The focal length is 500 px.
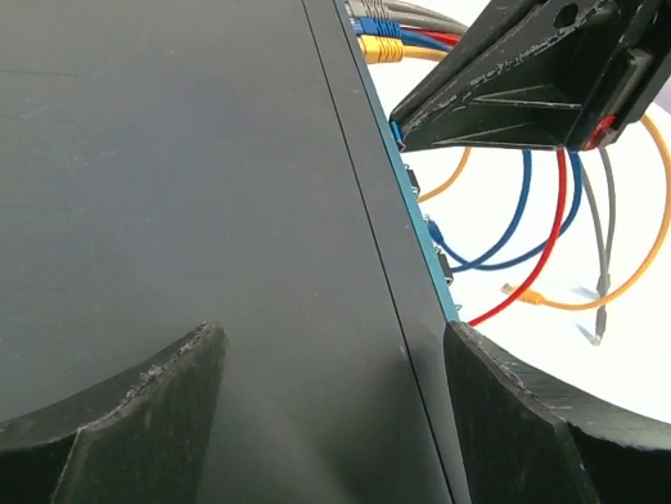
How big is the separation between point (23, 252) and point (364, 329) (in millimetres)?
108

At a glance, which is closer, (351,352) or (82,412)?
(82,412)

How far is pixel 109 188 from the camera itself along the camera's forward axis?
174mm

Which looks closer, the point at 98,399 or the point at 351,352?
the point at 98,399

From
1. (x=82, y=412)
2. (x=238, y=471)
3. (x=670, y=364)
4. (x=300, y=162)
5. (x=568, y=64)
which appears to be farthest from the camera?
(x=670, y=364)

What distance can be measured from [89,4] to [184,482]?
21.1 centimetres

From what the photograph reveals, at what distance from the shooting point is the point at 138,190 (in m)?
0.174

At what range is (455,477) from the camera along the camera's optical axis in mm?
136

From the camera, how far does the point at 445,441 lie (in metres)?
0.140

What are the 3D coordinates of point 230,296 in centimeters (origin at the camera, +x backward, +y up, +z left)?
(-15.4, -1.4, 3.2)

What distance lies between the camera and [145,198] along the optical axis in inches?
6.80

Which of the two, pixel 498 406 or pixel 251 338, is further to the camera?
pixel 251 338

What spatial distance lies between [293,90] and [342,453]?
14.5 cm

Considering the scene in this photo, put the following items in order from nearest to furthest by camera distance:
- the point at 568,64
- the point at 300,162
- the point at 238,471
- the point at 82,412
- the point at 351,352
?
the point at 82,412 → the point at 238,471 → the point at 351,352 → the point at 300,162 → the point at 568,64

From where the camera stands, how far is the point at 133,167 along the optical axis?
0.180 meters

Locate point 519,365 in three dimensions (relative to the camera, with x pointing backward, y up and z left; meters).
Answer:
(-0.106, -0.024, -0.040)

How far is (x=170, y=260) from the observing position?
0.159m

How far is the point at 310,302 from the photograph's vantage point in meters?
0.157

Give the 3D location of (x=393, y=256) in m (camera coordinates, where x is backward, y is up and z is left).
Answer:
(-0.173, -0.002, -0.020)

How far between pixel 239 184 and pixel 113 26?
0.103m

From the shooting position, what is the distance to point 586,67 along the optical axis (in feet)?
0.700

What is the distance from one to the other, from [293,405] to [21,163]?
0.417ft

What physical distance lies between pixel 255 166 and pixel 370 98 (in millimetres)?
63
